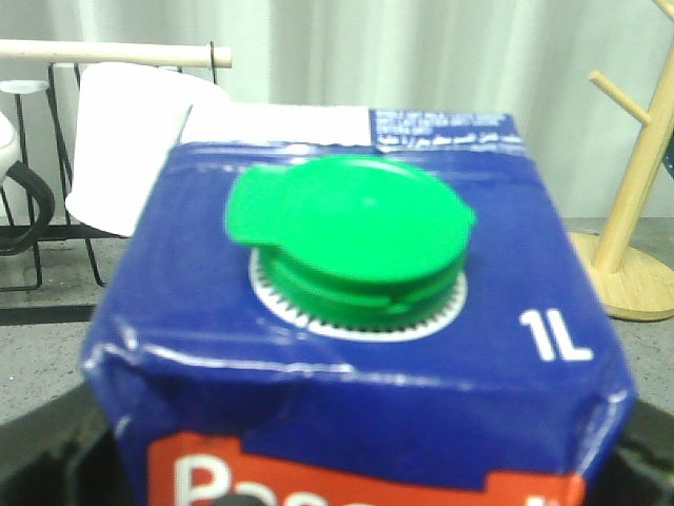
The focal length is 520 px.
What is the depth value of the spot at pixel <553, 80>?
Seen from the camera, the spot at pixel <553, 80> lies at a depth of 514 millimeters.
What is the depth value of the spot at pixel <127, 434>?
The spot at pixel <127, 434> has a depth from the camera of 63 millimeters.
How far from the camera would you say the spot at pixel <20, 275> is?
Measured from the camera, the spot at pixel <20, 275> is 392 millimeters away.
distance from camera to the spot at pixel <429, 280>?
Judging by eye, the spot at pixel <429, 280> is 62 millimeters from the camera.
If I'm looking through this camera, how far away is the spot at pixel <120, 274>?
From where the picture was taken, the spot at pixel <120, 274> is about 69 millimeters away.
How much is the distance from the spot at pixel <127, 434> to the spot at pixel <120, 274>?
The Euclidean distance from the spot at pixel <127, 434> to the spot at pixel <120, 274> measures 20 millimeters.
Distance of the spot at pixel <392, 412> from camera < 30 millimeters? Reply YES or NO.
NO
